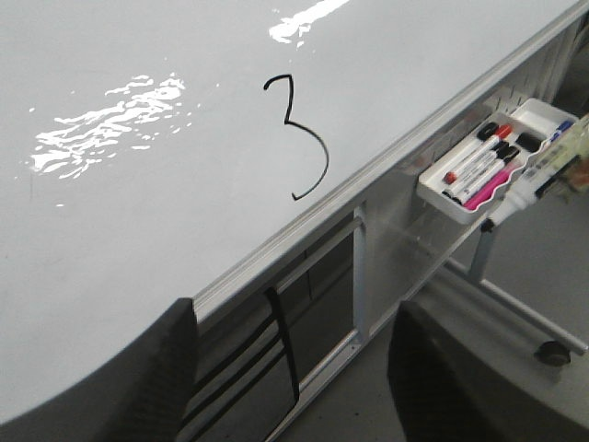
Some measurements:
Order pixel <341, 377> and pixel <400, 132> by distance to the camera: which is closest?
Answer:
pixel <400, 132>
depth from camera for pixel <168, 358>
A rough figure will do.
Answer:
0.09 meters
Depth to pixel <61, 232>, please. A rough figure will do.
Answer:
0.29 meters
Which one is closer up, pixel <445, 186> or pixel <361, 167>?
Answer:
pixel <361, 167>
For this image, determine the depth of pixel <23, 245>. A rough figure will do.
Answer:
0.28 meters
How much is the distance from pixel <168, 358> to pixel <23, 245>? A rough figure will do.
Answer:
0.24 meters
